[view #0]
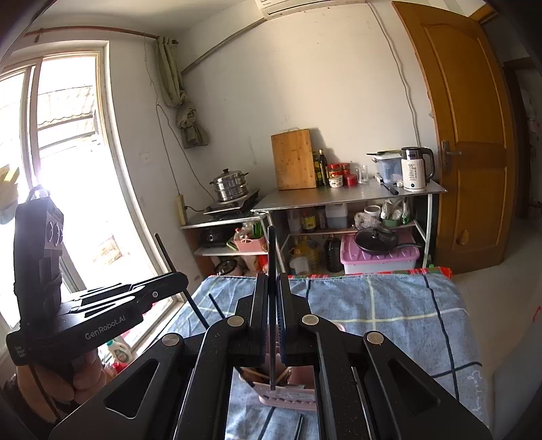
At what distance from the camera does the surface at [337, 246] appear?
approx. 1571 millimetres
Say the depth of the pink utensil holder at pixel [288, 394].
approx. 229 millimetres
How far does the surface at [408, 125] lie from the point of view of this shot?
approx. 1123 millimetres
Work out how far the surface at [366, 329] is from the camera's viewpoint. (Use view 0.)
approx. 369 millimetres
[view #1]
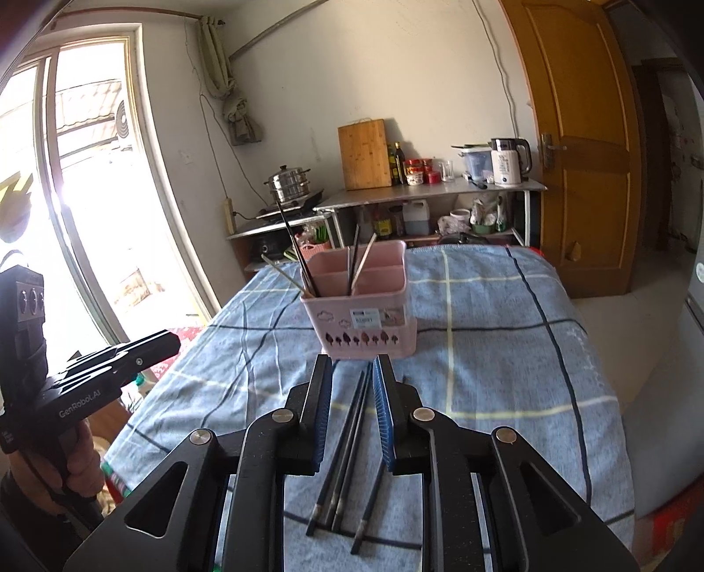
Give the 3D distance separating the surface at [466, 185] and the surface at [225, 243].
approx. 1461 millimetres
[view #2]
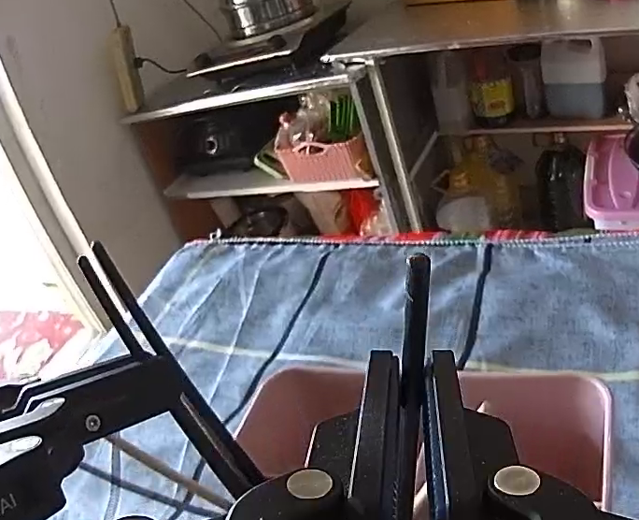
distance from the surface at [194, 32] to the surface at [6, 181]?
approx. 742 millimetres
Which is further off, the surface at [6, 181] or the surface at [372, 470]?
the surface at [6, 181]
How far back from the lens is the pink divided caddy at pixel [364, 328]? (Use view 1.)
approx. 372 millimetres
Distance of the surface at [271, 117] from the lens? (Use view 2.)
approx. 1481 millimetres
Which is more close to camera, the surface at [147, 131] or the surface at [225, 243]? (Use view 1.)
the surface at [147, 131]
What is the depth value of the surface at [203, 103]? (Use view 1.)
approx. 1232 millimetres
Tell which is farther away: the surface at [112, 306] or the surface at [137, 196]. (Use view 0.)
the surface at [137, 196]
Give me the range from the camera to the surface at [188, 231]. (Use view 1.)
approx. 1329 millimetres
